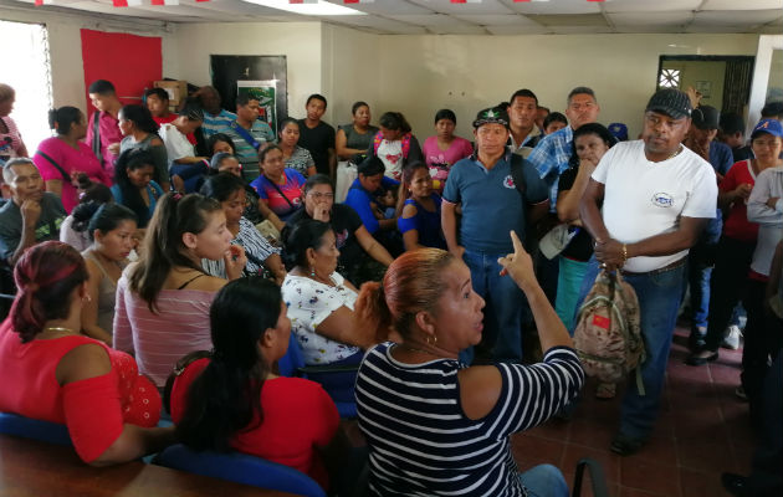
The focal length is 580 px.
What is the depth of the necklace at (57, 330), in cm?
155.4
